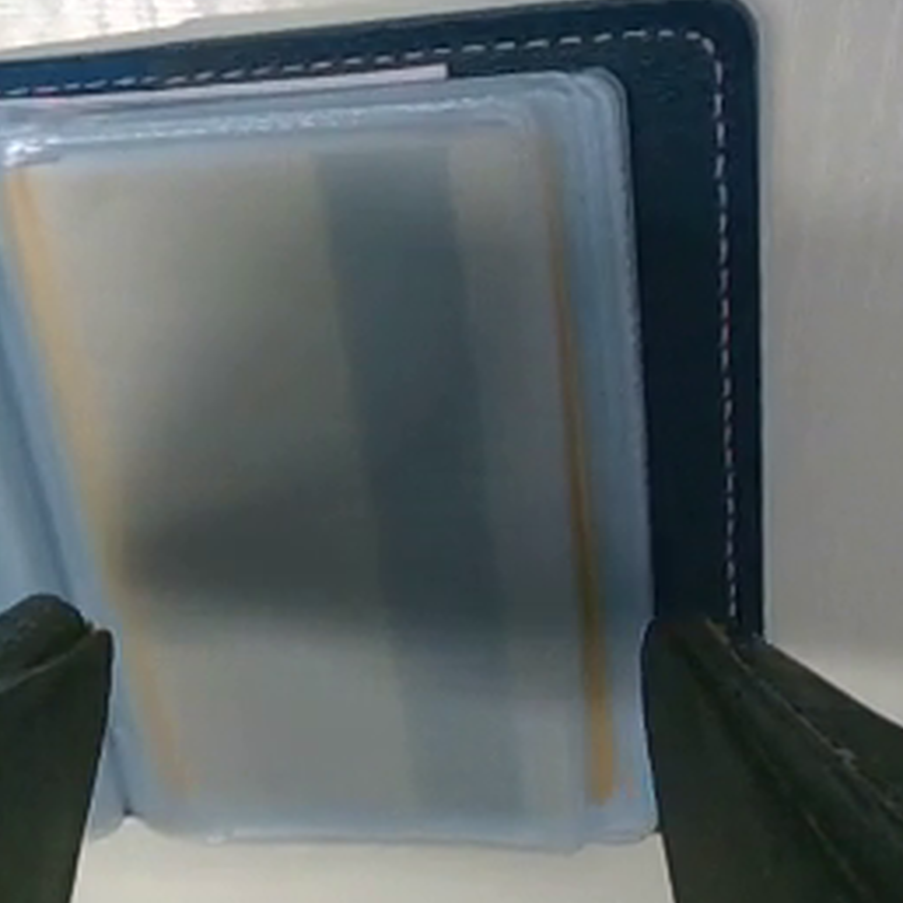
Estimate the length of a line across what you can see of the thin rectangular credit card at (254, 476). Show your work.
Physical size: about 6.8 cm
Edge pixels: (46, 491), (643, 450)
Apparent size = sqrt((643 - 46)^2 + (491 - 450)^2) = 598 px
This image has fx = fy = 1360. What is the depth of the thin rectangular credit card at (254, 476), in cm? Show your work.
Distance = focal length * physical size / apparent size = 1360 * 6.8 / 598 = 15.5 cm
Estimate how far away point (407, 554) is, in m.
0.16
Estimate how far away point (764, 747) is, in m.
0.10
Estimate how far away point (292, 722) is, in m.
0.17
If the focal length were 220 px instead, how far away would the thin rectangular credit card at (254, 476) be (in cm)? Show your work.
Distance = focal length * physical size / apparent size = 220 * 6.8 / 598 = 2.5 cm
